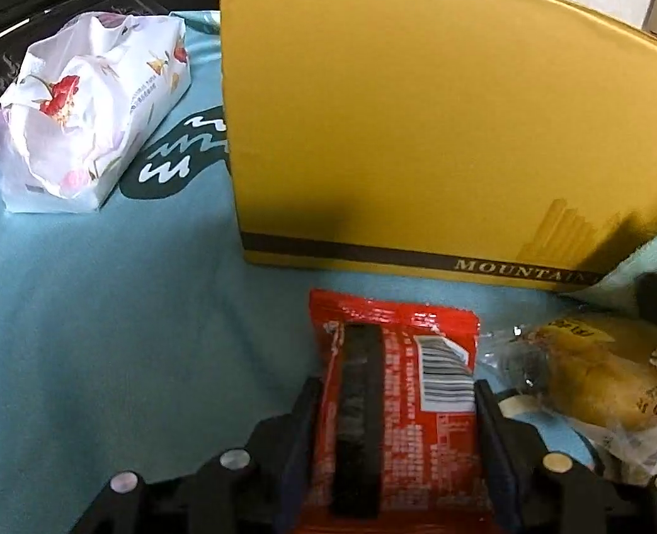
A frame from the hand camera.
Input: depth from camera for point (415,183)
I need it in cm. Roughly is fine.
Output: about 12cm
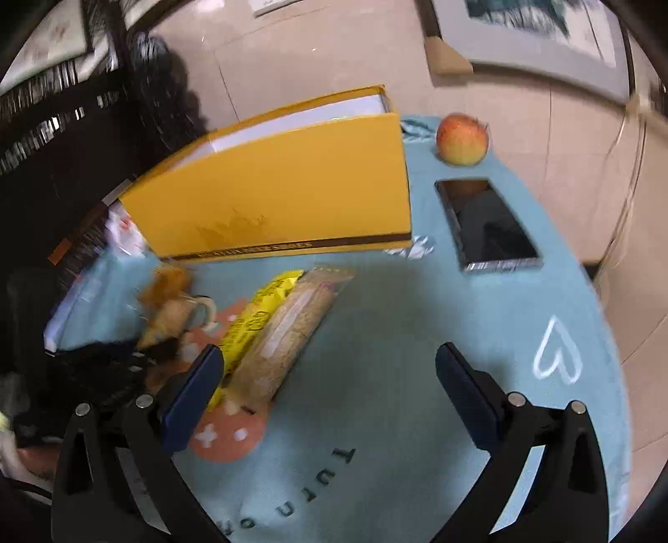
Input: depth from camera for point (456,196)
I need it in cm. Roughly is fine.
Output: about 25cm
